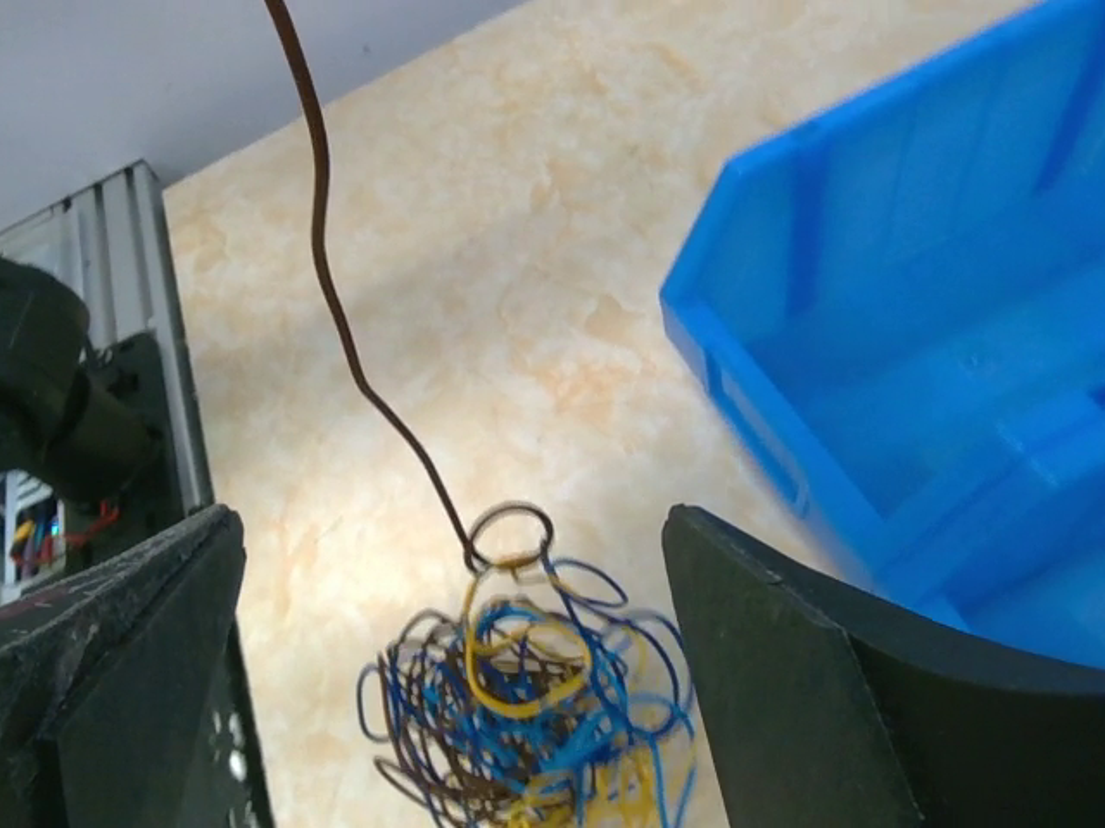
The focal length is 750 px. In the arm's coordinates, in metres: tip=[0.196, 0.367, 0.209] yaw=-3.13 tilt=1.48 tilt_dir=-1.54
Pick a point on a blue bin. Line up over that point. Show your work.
Blue bin: at (936, 292)
Going straight down, the gripper lands at: (583, 724)
Offset right in the image ≈ 0.187 m
Offset up in the image ≈ 0.183 m
Image right, in the arm's axes = (cos(yaw), sin(yaw)) = (cos(-3.13), sin(-3.13)) = (-1.000, -0.012)
Image up, in the arm's axes = (-sin(yaw), cos(yaw)) = (0.012, -1.000)
Move = offset right × image right + offset up × image up = 0.187 × (-1.000, -0.012) + 0.183 × (0.012, -1.000) = (-0.185, -0.185) m
New position = tip + move = (0.196, 0.367) + (-0.185, -0.185) = (0.011, 0.182) m
Distance to move = √((-0.185)² + (-0.185)²) = 0.262 m
Lined up before moving (within 0.02 m)? 0.262 ≥ 0.02, so no
